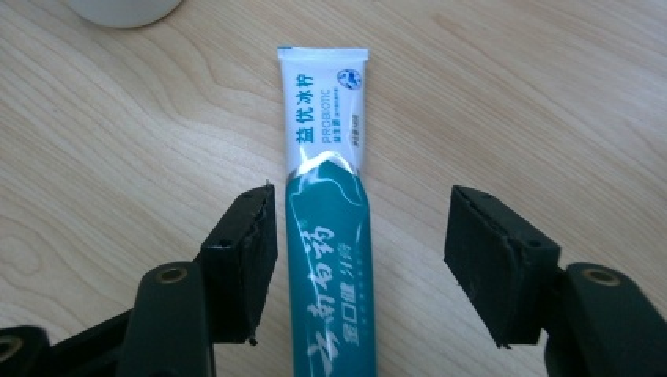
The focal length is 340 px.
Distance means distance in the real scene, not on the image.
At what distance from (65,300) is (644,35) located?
0.33m

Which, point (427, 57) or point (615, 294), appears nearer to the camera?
point (615, 294)

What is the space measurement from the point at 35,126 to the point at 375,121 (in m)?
0.17

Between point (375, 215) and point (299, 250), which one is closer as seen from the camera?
point (299, 250)

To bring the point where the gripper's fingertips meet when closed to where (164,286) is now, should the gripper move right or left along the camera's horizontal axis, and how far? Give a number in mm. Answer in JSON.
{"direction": "left", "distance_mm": 40}

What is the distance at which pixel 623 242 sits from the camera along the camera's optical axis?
0.525 ft

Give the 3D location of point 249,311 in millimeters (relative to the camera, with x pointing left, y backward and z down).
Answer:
(17, -71, 26)

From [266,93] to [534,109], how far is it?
14.0 cm

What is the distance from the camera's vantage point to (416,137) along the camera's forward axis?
0.17 meters

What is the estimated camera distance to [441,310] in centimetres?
15.0

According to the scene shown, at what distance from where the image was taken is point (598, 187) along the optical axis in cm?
16.7

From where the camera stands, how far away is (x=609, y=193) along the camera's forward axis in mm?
167

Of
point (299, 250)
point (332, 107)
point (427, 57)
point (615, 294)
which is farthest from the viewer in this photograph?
point (427, 57)

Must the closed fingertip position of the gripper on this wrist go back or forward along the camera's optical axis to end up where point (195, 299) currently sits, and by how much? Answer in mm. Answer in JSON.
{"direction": "back", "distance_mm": 53}

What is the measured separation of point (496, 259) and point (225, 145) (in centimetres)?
13.4

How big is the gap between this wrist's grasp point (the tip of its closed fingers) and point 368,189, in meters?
0.05

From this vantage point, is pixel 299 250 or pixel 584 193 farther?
pixel 584 193

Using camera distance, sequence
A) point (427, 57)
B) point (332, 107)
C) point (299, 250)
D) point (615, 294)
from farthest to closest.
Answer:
1. point (427, 57)
2. point (332, 107)
3. point (299, 250)
4. point (615, 294)

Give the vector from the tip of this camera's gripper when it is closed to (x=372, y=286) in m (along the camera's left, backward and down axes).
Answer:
(-0.007, -0.024, 0.033)

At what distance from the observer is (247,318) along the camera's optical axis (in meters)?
0.07

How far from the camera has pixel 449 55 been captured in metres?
0.19

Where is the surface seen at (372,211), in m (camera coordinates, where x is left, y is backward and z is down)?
(-0.018, -0.162, 0.011)

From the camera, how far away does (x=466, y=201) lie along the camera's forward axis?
87mm

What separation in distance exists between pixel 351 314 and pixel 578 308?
83 millimetres

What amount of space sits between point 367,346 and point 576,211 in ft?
0.40

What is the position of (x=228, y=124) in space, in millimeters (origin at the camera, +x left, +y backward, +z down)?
(52, -172, -32)

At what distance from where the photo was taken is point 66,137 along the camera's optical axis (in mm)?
167
